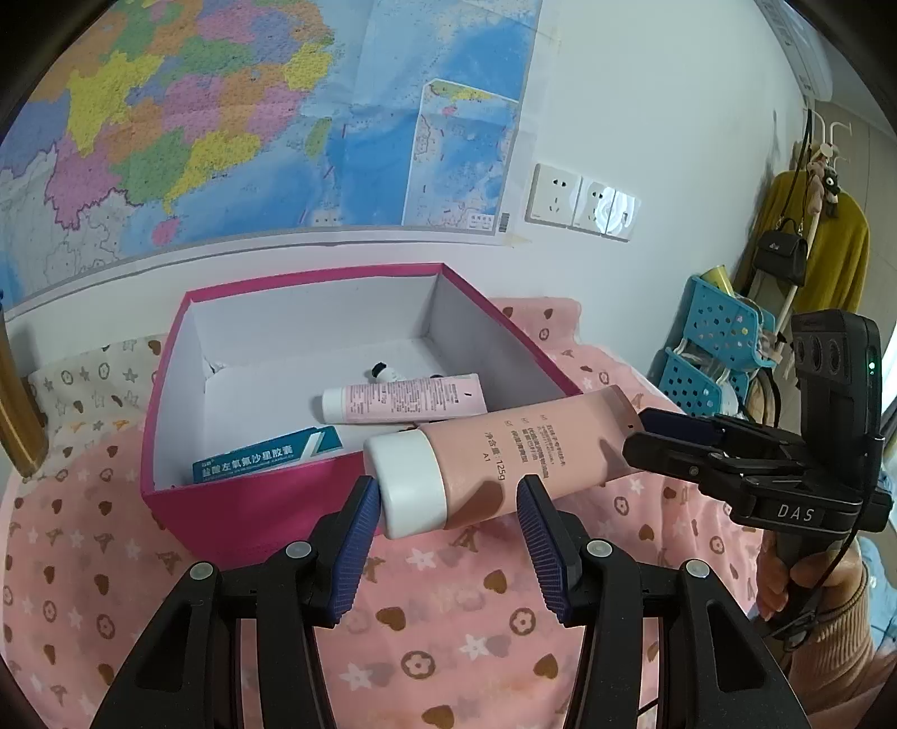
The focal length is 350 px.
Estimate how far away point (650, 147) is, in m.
0.407
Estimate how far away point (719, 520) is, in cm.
27.3
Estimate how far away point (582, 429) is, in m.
0.164
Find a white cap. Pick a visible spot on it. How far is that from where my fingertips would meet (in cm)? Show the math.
Where the fingertips would meet: at (449, 484), depth ≈ 13.1 cm
White cap: at (403, 464), depth ≈ 12.1 cm
Ahead = object depth − fingertip depth = 12.1 − 13.1 = -1.0 cm
Right of the fingertips ≈ -1.6 cm
Down from the fingertips ≈ -1.0 cm
Straight-line distance = √(ahead² + right² + down²) = √((-1.0)² + (-1.6)² + (-1.0)²) = 2.1 cm
